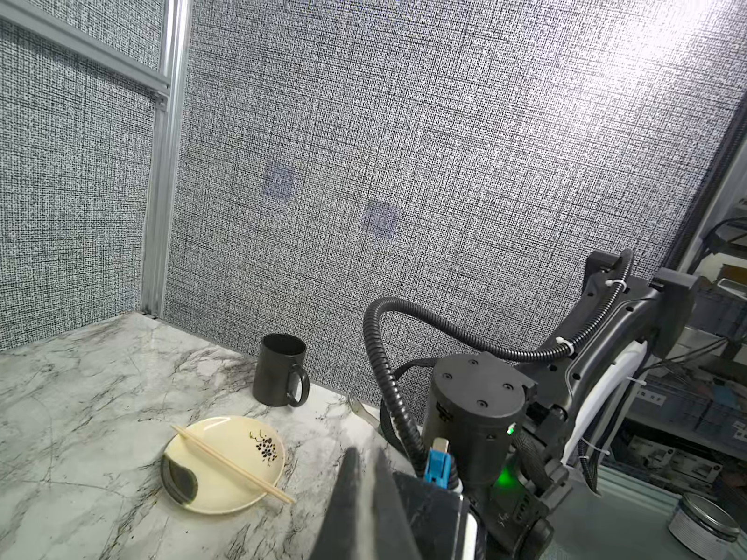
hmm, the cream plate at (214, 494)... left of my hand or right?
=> left
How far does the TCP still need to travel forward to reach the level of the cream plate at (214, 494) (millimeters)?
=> approx. 161 mm
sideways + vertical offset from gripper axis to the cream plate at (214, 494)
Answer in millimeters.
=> left by 168 mm / down by 282 mm
